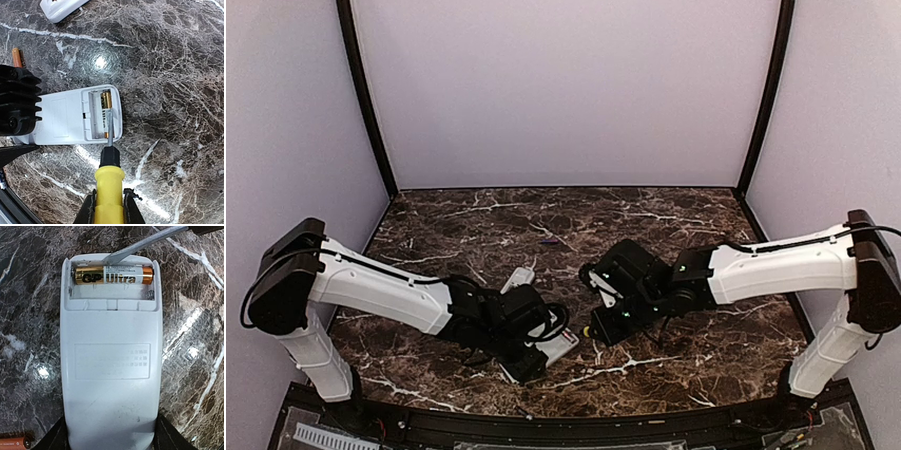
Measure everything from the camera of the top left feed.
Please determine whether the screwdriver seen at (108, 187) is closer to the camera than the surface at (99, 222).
No.
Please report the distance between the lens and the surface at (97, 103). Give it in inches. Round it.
6 inches.
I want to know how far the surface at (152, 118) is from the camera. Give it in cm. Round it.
16 centimetres.
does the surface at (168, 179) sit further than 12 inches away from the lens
No.
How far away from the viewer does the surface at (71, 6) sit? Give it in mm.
177 millimetres.
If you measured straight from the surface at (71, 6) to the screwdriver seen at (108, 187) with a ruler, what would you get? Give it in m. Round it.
0.19 metres.
